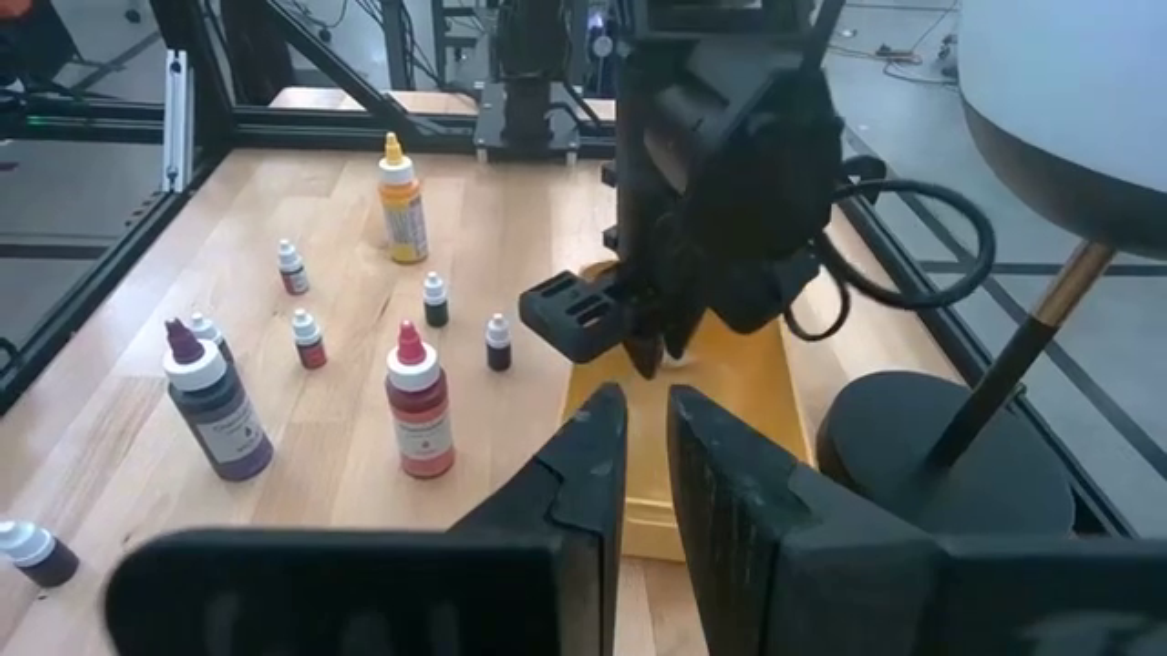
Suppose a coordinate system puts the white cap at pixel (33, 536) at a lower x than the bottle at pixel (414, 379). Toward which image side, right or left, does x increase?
Right.
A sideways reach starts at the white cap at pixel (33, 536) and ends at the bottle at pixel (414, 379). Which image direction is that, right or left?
Right.
